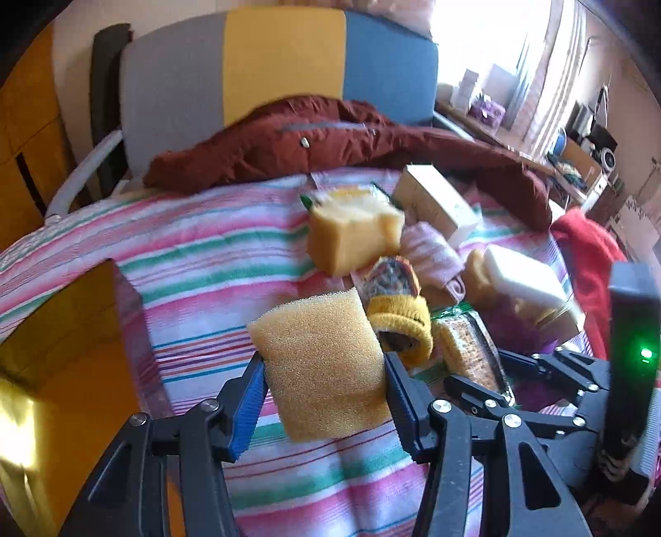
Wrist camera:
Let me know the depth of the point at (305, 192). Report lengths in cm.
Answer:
Its depth is about 30.2 centimetres.
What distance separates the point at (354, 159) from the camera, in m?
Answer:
Somewhere near 0.327 metres.
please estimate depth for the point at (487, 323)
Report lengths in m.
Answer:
Looks like 0.204 metres.
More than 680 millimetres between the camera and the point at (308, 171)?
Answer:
no
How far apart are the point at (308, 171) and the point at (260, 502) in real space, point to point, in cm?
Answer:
Straight line: 35.6 centimetres.
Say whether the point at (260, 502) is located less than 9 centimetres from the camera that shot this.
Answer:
no
